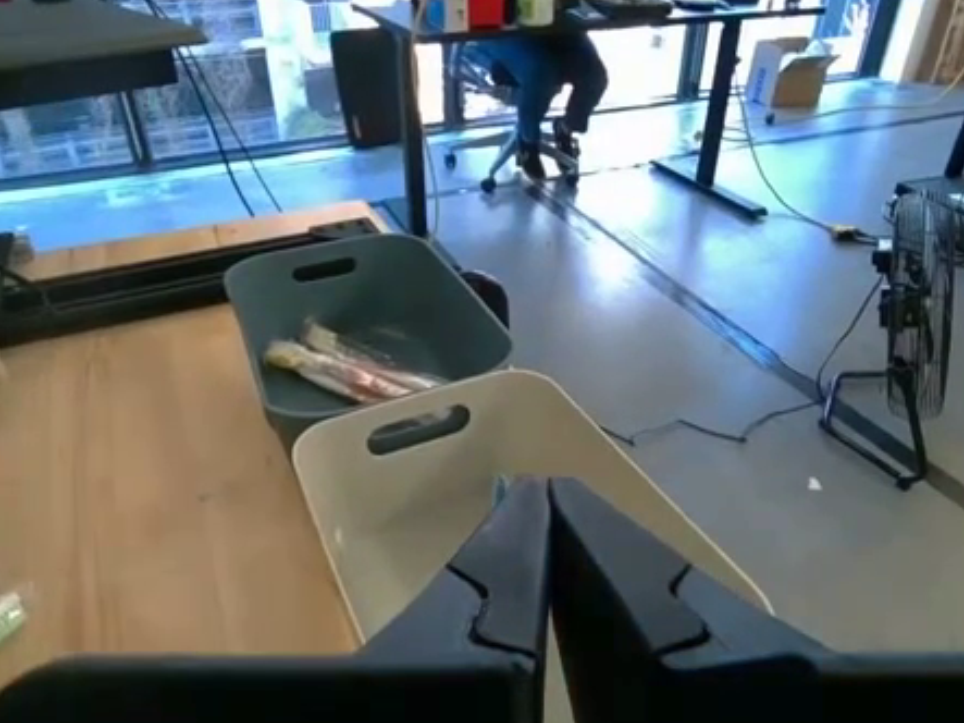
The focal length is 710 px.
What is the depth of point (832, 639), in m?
1.30
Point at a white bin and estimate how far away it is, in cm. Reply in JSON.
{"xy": [529, 434], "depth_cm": 38.7}
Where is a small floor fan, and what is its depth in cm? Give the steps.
Position in the image: (917, 260)
Edges: (870, 461), (934, 196)
Size in pixels = √((934 - 870)² + (461 - 196)²) = 273 px
True size ≈ 65.9 cm
Distance = focal length · true size / size in pixels = 710 · 65.9 / 273 = 171.4 cm
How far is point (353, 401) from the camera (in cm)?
47.8
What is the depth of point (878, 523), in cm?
154.1
